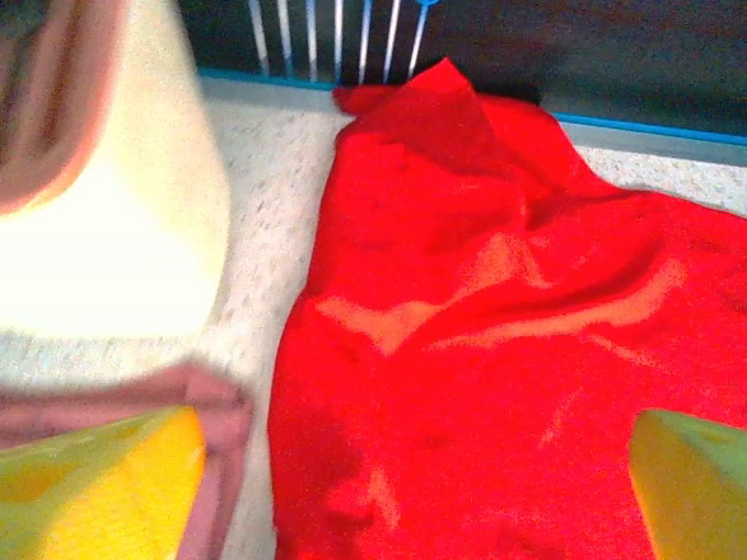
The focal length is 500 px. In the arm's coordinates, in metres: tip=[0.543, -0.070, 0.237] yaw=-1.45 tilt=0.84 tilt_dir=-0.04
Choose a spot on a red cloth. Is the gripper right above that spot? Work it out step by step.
Red cloth: pixel (499, 304)
Spot straight below the gripper: (354, 437)
Gap right in the image ≈ 0.093 m
Gap up in the image ≈ 0.083 m
Image right, in the arm's axes = (cos(yaw), sin(yaw)) = (cos(-1.45), sin(-1.45)) = (0.121, -0.993)
Image up, in the arm's axes = (-sin(yaw), cos(yaw)) = (0.993, 0.121)
Move = gap right × image right + gap up × image up = 0.093 × (0.121, -0.993) + 0.083 × (0.993, 0.121) = (0.094, -0.082) m
New position = tip + move = (0.543, -0.070) + (0.094, -0.082) = (0.637, -0.152) m
Length of the move = √(0.094² + (-0.082)²) = 0.125 m
Lined up (within 0.02 m)? 0.125 ≥ 0.02, so no
